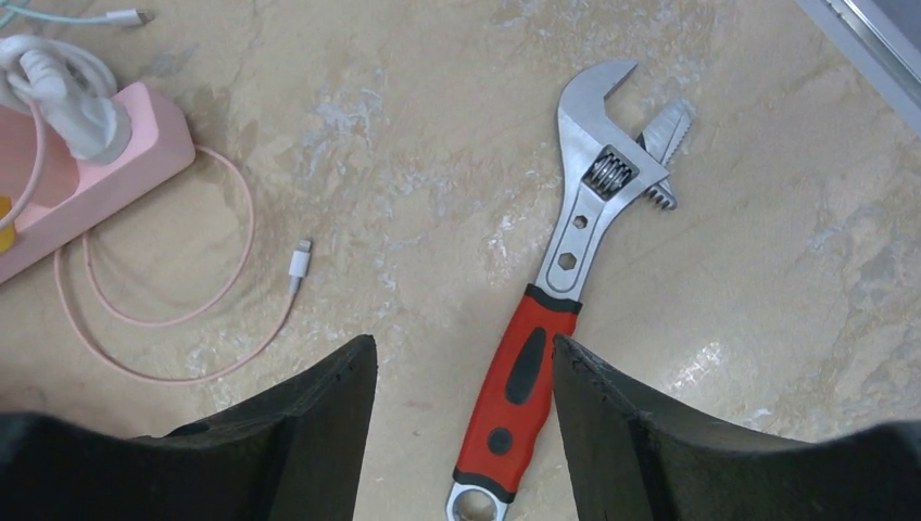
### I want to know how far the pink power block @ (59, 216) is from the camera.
roughly 25.0cm

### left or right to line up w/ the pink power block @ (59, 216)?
left

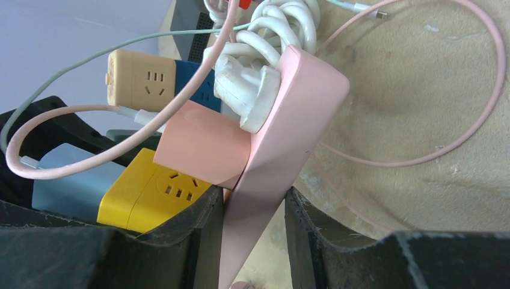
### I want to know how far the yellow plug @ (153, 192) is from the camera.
roughly 14.5cm

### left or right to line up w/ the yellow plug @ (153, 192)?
left

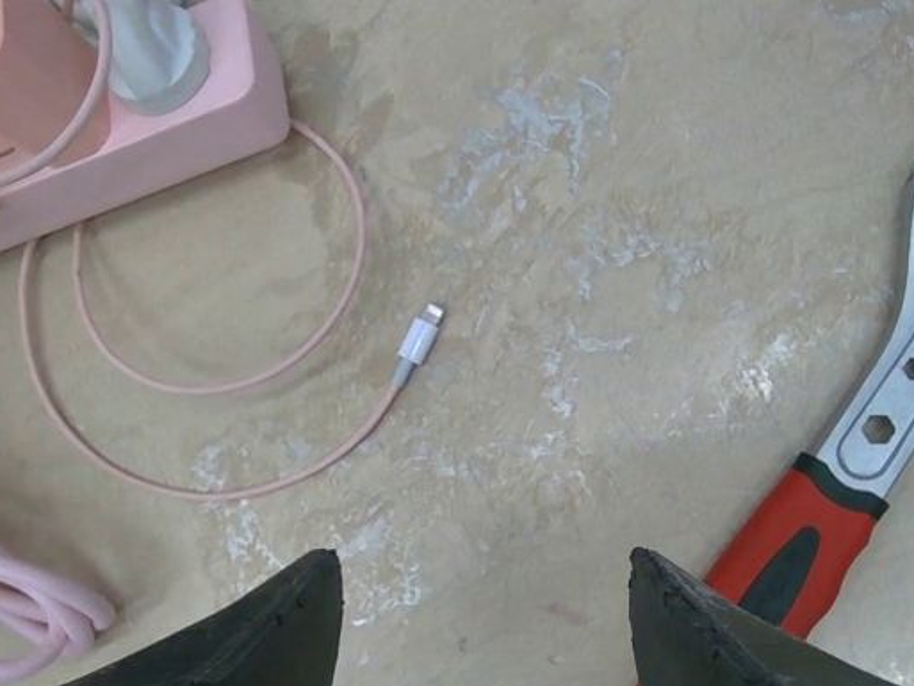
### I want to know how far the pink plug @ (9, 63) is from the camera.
roughly 21.1cm

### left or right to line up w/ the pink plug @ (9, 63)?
left

